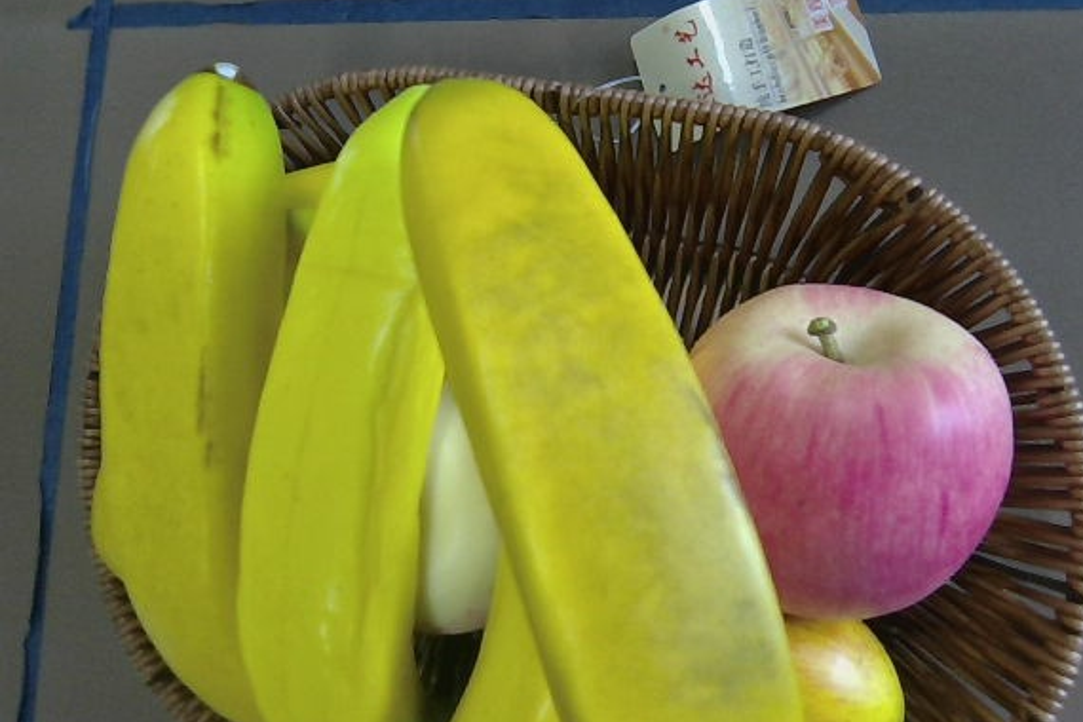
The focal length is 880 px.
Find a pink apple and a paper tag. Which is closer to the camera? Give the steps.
Pink apple: at (871, 455), depth ~ 20.2 cm
Paper tag: at (783, 42), depth ~ 31.7 cm
Compare the depths: 20.2 < 31.7
Answer: pink apple
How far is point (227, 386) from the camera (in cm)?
16.3
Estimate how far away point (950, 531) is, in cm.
21.3
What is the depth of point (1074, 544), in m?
0.24
